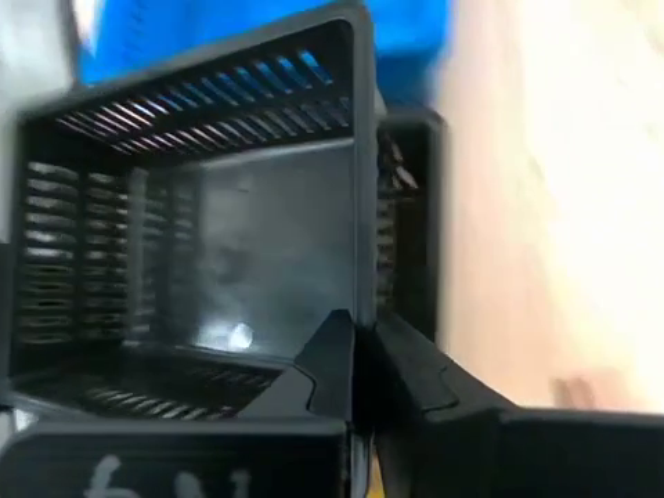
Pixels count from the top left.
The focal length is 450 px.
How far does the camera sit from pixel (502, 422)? 1.6 inches
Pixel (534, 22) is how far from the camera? 9.3 inches
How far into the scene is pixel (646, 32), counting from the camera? 8.5 inches
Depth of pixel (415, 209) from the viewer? 5.8 inches
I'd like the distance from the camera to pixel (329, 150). 6.5 inches
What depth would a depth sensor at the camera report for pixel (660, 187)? 8.1 inches
